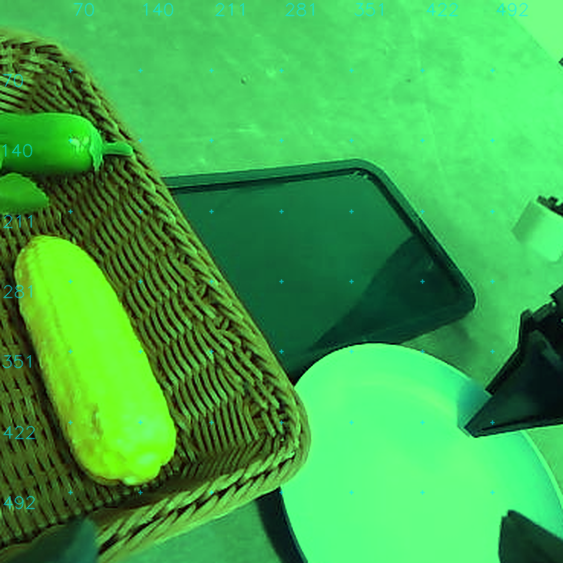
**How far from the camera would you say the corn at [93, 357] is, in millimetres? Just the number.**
304

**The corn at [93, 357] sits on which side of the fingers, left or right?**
left

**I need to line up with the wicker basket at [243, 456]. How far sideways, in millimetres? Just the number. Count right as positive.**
-27

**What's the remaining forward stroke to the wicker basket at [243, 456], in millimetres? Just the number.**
180

